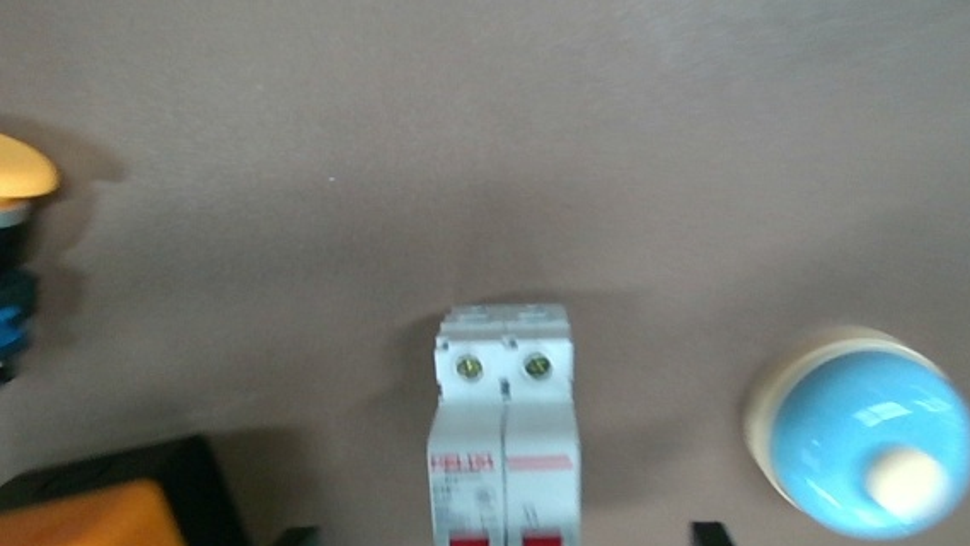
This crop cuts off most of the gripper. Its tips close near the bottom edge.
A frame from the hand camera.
**Question:** Along the gripper's pointing direction, would the blue dome button at pixel <861, 453> lie beyond a 53 mm advance? Reply YES or NO.
**Answer:** NO.

**Question:** pointing at the blue dome button at pixel <861, 453>: required horizontal and vertical move
(in mm)
**Answer:** Go 99 mm right and 14 mm up.

**Question:** Tell the distance of the fingers tips to the breaker at pixel <503, 470>. (in mm)
**Answer:** About 22 mm from the breaker at pixel <503, 470>.

